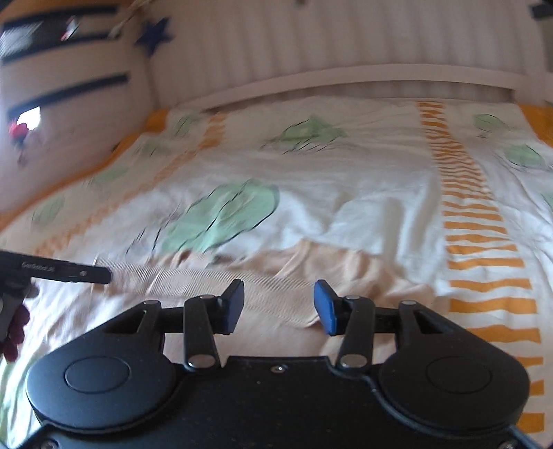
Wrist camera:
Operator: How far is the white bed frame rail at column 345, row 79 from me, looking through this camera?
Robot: 33.6 inches
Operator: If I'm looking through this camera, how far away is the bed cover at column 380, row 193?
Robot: 15.3 inches
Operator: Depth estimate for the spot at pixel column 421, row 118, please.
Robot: 27.8 inches
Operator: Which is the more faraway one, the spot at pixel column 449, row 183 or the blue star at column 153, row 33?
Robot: the blue star at column 153, row 33
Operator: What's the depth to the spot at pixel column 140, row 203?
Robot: 24.6 inches
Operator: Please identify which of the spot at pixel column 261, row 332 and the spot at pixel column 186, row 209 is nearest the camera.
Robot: the spot at pixel column 261, row 332
